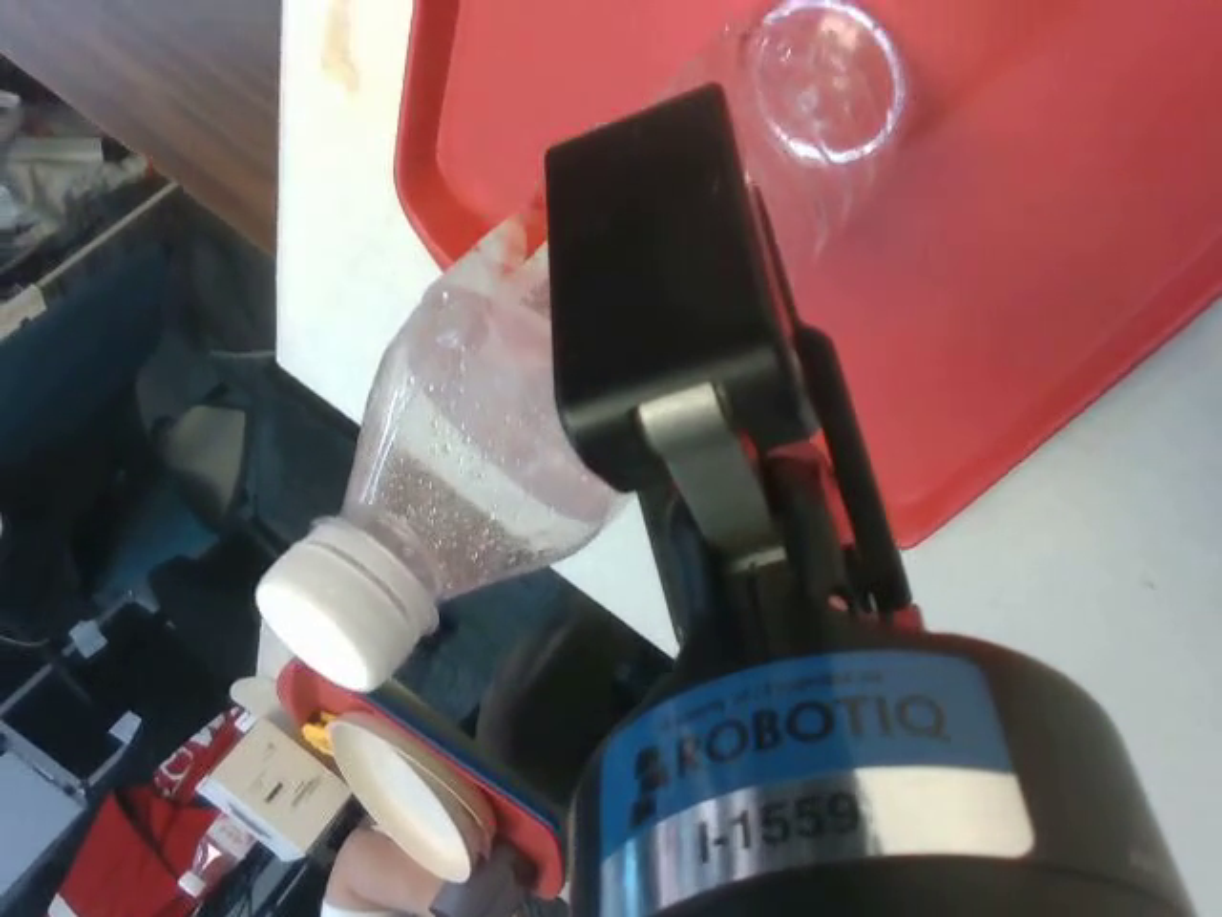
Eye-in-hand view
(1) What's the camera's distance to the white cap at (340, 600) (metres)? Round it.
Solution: Approximately 0.23 m.
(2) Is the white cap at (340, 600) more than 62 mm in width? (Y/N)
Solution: N.
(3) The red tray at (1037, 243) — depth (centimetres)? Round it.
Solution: Approximately 35 cm.
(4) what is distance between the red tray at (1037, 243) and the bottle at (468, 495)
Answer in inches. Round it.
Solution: Approximately 8 in.
